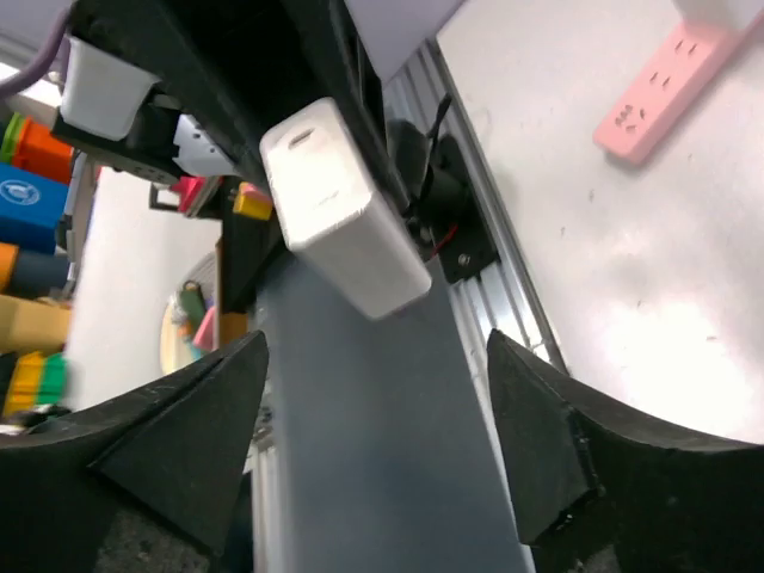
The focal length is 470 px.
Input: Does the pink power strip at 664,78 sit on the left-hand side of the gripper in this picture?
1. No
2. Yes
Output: 1
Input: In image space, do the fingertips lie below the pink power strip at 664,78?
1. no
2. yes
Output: 2
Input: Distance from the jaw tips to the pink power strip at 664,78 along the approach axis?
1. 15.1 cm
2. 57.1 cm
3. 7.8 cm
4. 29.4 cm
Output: 4
